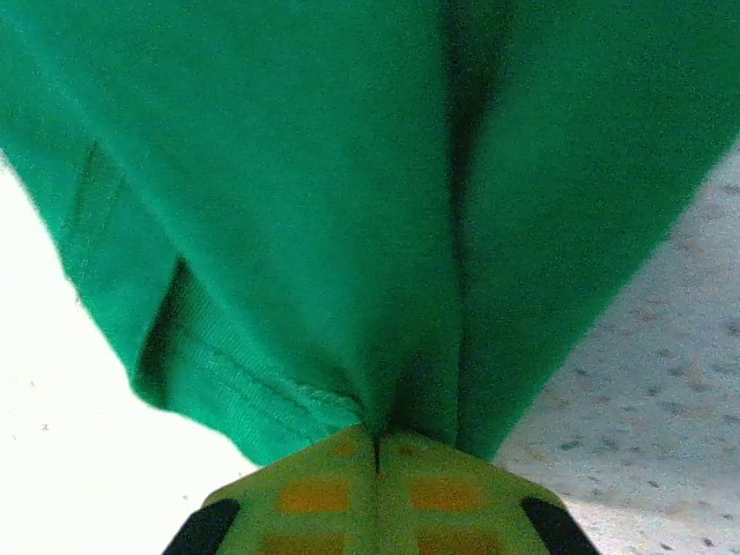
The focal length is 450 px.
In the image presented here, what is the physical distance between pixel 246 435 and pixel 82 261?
49mm

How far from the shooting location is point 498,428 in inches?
3.32

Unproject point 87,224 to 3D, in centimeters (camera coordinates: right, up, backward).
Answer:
(-5.4, 1.1, -8.5)

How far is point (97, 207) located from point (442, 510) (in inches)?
3.12

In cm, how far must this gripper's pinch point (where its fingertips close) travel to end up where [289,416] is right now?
2.0

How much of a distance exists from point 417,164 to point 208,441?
0.290ft

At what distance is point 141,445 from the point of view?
0.401 feet

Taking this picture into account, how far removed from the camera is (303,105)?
6.4 cm

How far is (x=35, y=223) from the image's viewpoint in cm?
10.0

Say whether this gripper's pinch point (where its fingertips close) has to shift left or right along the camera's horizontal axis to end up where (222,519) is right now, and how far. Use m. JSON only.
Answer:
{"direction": "left", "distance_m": 0.021}

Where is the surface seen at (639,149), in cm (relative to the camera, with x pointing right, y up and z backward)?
(3.5, 1.7, -5.9)

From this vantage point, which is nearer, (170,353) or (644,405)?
(644,405)

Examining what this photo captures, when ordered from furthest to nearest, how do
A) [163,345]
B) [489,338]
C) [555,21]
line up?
[163,345] → [489,338] → [555,21]

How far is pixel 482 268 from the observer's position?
2.78 inches

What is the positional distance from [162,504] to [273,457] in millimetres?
56

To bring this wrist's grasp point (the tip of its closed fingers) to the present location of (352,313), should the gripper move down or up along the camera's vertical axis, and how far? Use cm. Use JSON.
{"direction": "up", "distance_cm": 2.9}

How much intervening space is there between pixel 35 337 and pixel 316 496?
9.6 cm

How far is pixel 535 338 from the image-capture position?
0.07 m

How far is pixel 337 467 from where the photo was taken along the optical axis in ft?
0.24

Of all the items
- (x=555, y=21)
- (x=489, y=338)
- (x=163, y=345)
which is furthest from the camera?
(x=163, y=345)

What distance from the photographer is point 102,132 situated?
74mm

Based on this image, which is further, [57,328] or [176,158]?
[57,328]

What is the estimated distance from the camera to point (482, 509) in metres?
0.06

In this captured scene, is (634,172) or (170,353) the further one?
(170,353)

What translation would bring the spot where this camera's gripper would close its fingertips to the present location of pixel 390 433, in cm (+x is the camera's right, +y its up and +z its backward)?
(0.2, 0.6, 0.8)

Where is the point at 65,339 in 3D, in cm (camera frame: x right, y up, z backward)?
(-7.7, -1.4, -11.3)
